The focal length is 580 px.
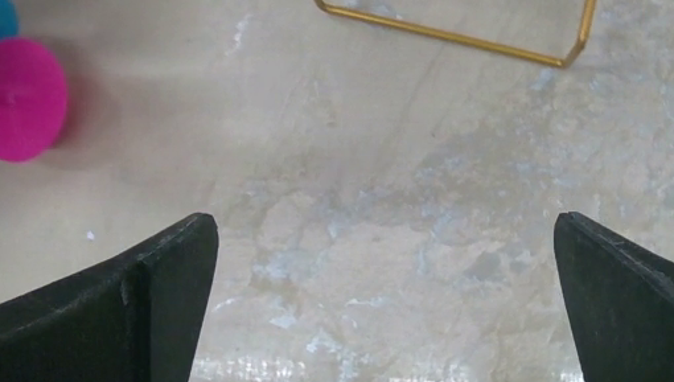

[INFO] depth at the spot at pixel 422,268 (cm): 33.4
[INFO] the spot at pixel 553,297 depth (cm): 31.6
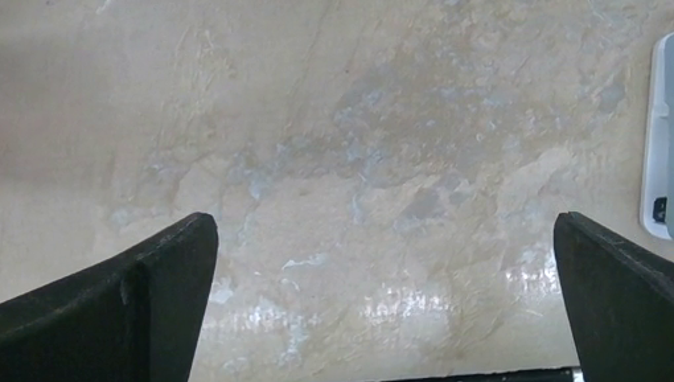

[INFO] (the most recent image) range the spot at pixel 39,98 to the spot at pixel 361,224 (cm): 19.1
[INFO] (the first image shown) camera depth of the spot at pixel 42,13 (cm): 39.8
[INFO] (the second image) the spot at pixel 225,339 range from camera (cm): 33.0
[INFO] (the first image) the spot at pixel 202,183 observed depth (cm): 36.7
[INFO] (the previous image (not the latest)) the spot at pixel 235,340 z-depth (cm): 35.8
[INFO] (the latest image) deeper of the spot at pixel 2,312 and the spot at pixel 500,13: spot at pixel 500,13
